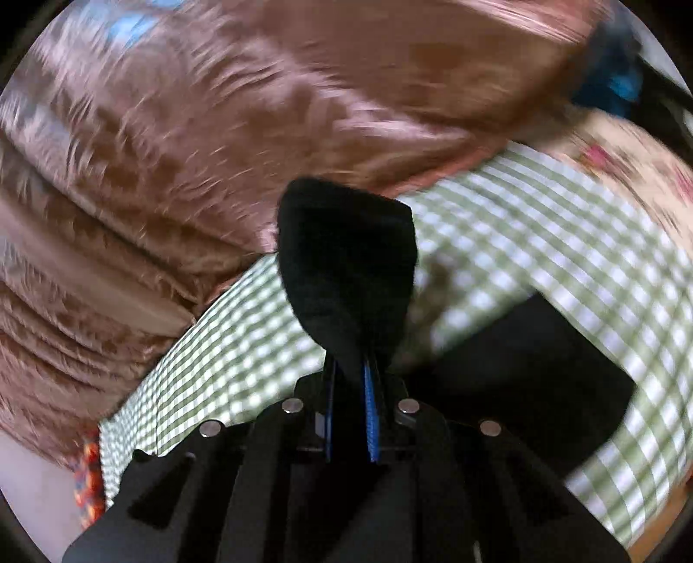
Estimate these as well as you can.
Measured from the camera, the farther of the spot at pixel x=475, y=376 and the spot at pixel x=366, y=291 is the spot at pixel x=475, y=376.
The estimated depth of the spot at pixel x=273, y=83 from the camera is twenty centimetres.
From where the picture was taken, the spot at pixel x=273, y=414 is about seven centimetres away.
The spot at pixel x=475, y=376 lies at a distance from the spot at pixel x=135, y=156 of about forty-four centimetres.
The distance between the lens and the spot at pixel x=483, y=107 is twenty-three centimetres.
The estimated depth of the spot at pixel x=218, y=115 from the camera is twenty-two centimetres.
From the viewpoint of this photo, the spot at pixel x=135, y=156 is twenty-three centimetres away.
